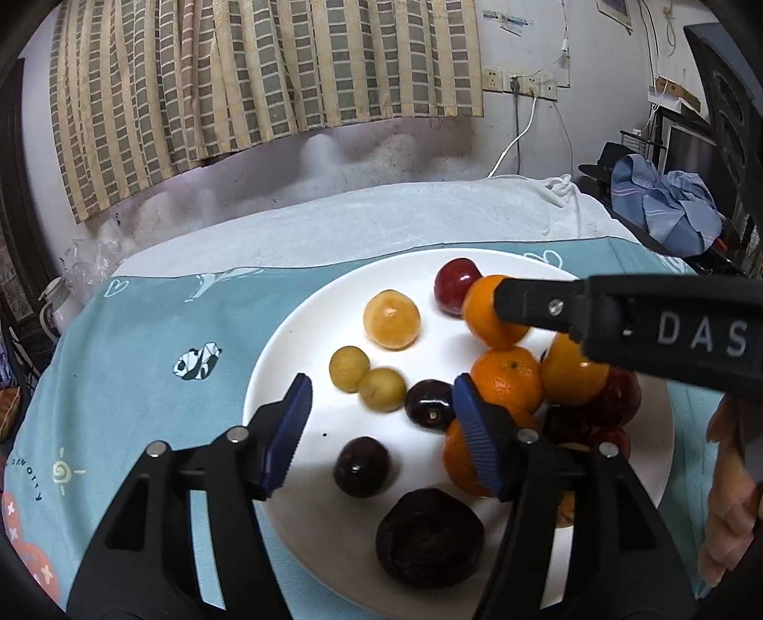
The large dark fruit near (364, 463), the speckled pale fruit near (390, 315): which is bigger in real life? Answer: The speckled pale fruit.
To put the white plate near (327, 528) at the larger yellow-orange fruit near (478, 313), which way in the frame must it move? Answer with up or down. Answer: Up.
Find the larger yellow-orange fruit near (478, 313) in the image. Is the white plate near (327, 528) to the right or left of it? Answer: Left.
